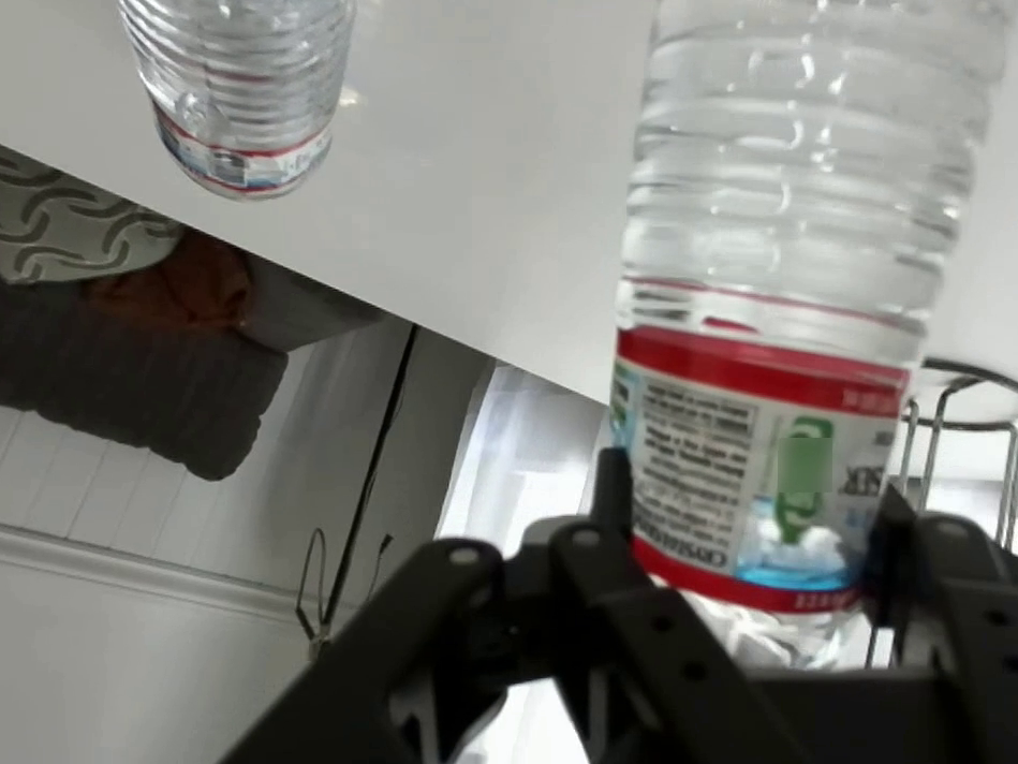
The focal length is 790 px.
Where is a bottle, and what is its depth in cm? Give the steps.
Location: (809, 134)
Opposite edges: (622, 265), (924, 338)
Apparent size = √((924 - 622)² + (338 - 265)²) = 311 px
Physical size ≈ 5.5 cm
Depth = focal length · physical size / apparent size = 790 · 5.5 / 311 = 14.0 cm
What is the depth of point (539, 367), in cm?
75.1
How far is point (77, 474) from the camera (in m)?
1.739
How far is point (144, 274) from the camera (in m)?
1.358
